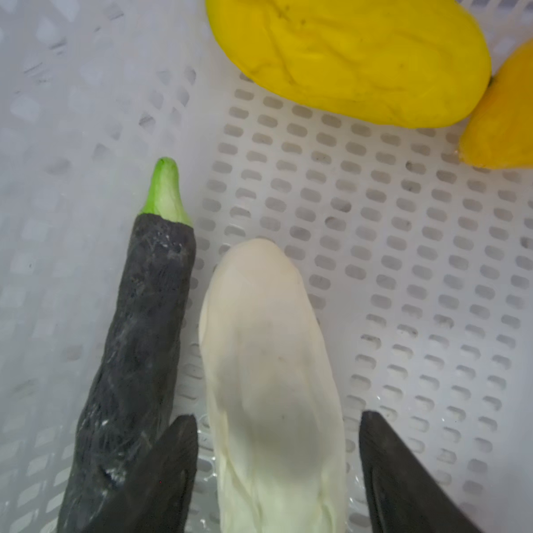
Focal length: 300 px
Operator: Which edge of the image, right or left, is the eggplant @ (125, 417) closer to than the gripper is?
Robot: left
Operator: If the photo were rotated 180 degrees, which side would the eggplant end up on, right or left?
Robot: right
